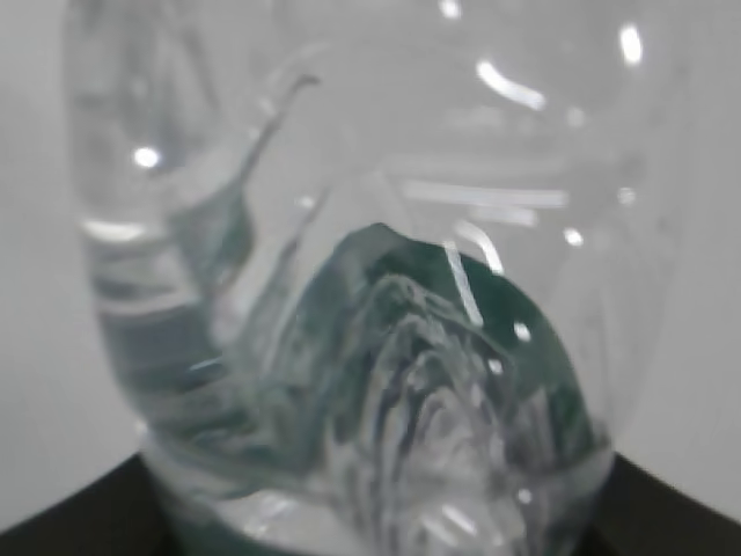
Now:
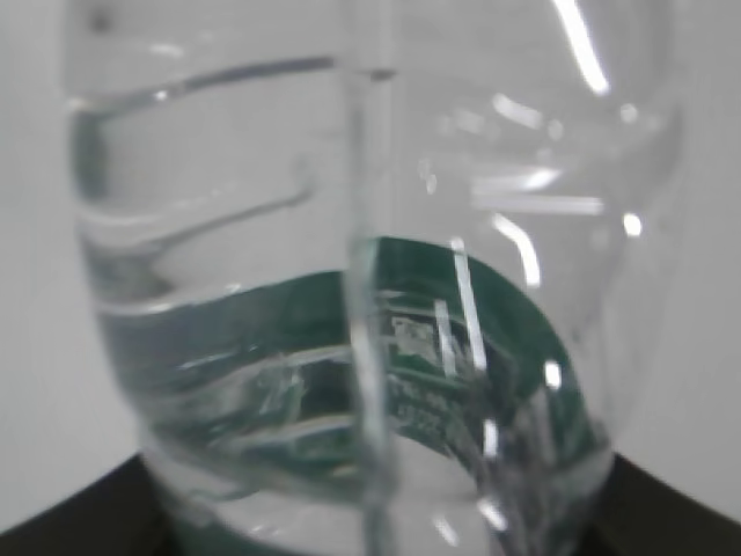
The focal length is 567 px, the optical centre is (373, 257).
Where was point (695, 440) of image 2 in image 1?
out of view
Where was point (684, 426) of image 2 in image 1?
out of view
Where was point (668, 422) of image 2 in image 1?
out of view
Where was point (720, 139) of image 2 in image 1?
out of view
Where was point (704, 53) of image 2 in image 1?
out of view
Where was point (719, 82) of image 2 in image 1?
out of view
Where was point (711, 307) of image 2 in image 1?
out of view
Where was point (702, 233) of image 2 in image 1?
out of view
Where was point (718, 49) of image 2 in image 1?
out of view
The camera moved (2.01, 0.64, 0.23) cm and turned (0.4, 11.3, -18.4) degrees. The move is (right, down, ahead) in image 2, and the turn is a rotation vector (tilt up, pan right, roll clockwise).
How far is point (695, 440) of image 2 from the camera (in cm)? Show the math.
In image 1: out of view, so can't triangulate
Depth by eye ≈ 28.3 cm
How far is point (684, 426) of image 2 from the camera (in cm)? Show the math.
In image 1: out of view, so can't triangulate
Depth by eye ≈ 28.5 cm
